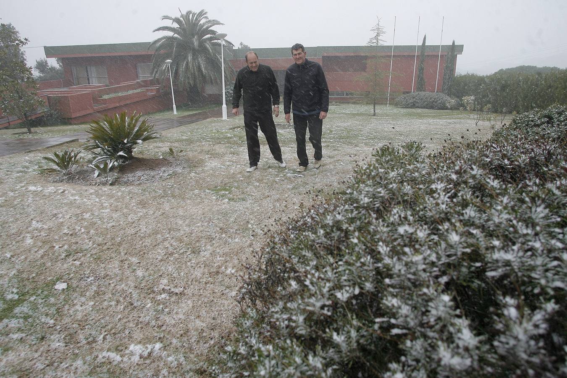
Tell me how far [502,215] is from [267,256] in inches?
51.2

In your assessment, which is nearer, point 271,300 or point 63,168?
point 271,300

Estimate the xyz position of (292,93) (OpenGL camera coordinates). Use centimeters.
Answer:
(14, 161, -545)

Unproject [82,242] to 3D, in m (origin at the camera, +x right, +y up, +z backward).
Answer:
(-2.23, -0.60, -3.60)

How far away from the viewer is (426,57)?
2925cm

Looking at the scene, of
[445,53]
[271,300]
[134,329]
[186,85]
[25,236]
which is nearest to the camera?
[271,300]

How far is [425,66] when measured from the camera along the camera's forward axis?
29.4 meters

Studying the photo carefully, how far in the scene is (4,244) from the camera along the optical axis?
3.55 m

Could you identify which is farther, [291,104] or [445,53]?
[445,53]

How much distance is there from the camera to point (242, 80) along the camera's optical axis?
17.8ft

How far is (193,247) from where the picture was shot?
11.5 feet

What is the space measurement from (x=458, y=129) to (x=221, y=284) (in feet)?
37.0

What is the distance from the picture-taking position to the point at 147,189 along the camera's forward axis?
5.19 m

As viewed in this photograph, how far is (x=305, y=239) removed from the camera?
1.88m

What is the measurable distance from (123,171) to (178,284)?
3.82m

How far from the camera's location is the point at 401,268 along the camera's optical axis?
1.25 metres

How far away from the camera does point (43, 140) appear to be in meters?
10.5

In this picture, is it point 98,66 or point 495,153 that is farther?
point 98,66

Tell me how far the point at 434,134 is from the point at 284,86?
272 inches

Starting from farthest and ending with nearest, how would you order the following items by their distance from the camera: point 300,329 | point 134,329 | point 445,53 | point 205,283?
point 445,53 > point 205,283 > point 134,329 > point 300,329

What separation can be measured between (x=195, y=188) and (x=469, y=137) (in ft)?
26.3

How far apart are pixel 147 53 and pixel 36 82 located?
53.2ft

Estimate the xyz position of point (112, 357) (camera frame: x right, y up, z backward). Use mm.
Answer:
(-1154, -1134, -2189)
